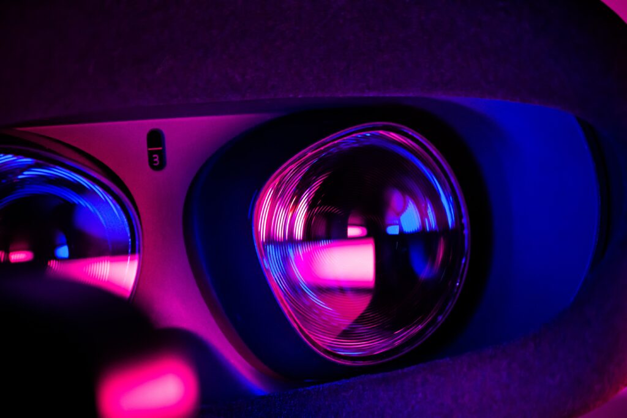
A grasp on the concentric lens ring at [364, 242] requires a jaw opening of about 44 mm.
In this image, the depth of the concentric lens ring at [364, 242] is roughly 134 mm.
